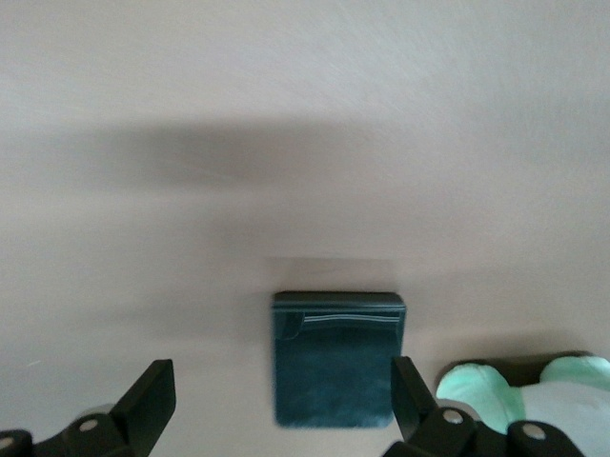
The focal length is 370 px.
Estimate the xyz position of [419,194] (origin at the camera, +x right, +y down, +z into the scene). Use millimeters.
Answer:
(57, -18, 187)

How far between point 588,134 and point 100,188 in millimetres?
242

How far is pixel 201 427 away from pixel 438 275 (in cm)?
17.3

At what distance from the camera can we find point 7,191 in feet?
0.60

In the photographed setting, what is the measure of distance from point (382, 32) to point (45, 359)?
0.25 meters

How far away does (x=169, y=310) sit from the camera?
0.673ft

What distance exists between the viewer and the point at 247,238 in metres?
0.19

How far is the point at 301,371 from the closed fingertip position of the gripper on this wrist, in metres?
0.05

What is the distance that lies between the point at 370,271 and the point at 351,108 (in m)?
0.09

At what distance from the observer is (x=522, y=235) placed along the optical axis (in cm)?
19.4

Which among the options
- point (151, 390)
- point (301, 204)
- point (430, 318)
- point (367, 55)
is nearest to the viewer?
point (151, 390)

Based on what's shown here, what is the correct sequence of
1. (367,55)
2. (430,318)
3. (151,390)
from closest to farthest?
(151,390) → (367,55) → (430,318)

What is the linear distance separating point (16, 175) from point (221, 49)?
120mm

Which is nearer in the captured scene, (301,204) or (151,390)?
(151,390)

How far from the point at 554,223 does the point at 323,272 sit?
0.12 metres

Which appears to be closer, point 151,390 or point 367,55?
point 151,390

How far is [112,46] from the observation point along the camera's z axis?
164mm

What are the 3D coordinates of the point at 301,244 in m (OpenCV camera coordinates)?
(-0.003, 0.007, 0.194)

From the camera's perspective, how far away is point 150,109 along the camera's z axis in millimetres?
172

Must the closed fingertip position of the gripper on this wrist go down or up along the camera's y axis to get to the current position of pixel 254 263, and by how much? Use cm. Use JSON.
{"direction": "up", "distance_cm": 4.2}

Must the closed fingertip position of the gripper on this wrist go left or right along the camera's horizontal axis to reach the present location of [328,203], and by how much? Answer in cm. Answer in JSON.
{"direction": "right", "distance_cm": 2.1}

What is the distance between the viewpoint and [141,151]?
178 millimetres

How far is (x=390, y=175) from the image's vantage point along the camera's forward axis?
0.602 ft

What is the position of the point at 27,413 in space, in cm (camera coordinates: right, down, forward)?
(-17.2, 11.3, 22.5)

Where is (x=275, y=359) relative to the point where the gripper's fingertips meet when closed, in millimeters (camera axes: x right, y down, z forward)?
(-7, 12, 40)

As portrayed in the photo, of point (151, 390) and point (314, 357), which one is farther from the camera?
point (314, 357)

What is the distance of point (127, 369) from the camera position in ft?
0.71
